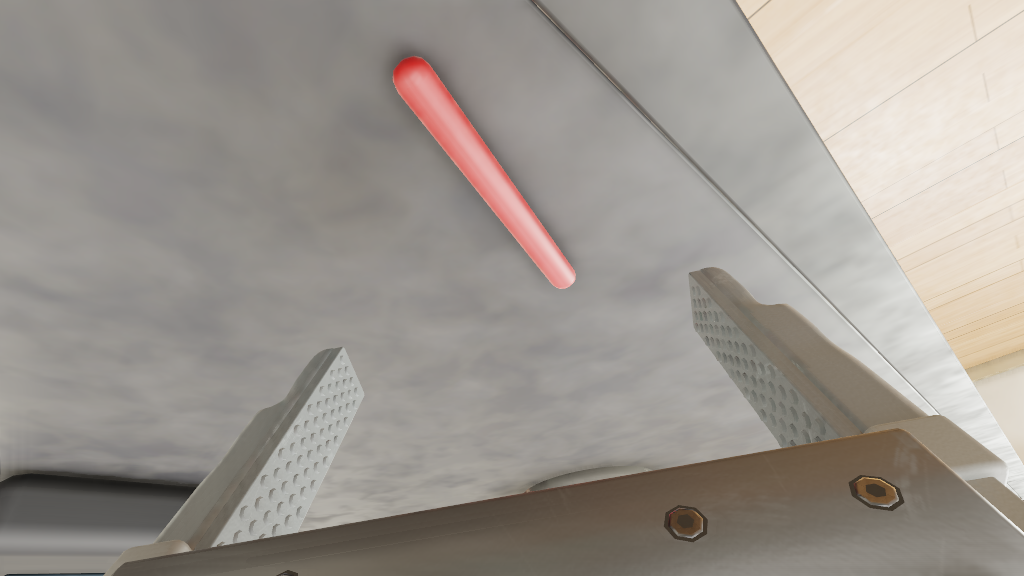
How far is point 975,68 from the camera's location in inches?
48.70

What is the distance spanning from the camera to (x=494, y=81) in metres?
0.154

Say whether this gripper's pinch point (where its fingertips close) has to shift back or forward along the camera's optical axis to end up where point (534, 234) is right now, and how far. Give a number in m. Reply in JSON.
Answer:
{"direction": "forward", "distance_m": 0.045}

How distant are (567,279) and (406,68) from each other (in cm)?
12.0

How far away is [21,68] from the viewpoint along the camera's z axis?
0.439ft

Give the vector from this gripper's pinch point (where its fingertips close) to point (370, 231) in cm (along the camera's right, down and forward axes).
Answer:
(-6.2, -4.0, 4.8)

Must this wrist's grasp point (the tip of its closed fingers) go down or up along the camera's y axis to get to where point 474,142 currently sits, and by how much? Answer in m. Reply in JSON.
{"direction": "up", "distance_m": 0.065}

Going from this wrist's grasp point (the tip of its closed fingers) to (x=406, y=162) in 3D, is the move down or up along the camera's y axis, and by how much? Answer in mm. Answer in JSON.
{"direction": "up", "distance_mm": 62}

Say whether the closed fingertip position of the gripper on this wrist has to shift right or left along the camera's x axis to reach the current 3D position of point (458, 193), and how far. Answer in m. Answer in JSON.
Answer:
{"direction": "left", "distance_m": 0.023}

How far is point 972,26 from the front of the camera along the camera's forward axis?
114.2 centimetres

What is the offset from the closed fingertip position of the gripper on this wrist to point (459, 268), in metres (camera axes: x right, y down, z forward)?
(-0.027, -0.025, 0.074)

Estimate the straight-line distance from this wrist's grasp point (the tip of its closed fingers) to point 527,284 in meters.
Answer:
0.092

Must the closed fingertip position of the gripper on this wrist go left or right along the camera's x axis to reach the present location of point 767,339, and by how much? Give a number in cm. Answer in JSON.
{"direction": "right", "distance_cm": 5.4}

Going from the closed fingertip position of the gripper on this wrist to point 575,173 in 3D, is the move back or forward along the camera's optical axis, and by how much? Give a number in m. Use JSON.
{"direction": "forward", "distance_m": 0.036}

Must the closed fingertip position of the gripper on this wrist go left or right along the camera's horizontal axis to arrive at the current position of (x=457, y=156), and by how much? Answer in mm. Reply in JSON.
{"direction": "left", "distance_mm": 20}

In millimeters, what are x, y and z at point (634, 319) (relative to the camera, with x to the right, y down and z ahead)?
(74, 19, 282)

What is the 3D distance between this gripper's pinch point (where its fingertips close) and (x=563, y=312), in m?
0.118

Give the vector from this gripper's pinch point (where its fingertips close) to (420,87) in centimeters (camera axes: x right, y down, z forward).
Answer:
(-2.9, -7.6, -1.2)
